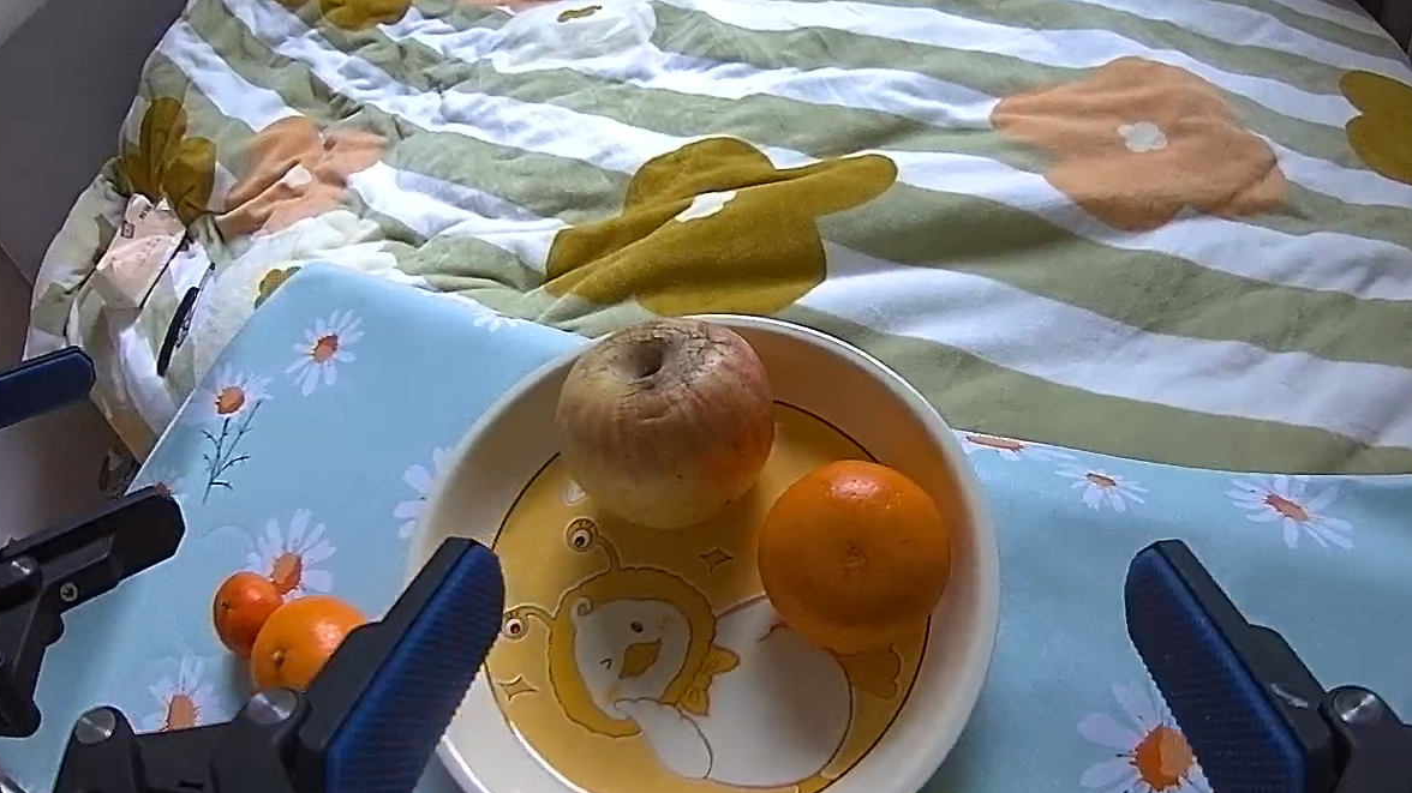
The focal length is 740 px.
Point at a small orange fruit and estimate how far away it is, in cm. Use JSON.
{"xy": [851, 551], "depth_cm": 20.0}
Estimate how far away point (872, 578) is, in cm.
19.8
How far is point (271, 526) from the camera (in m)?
0.28
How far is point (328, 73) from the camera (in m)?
0.85
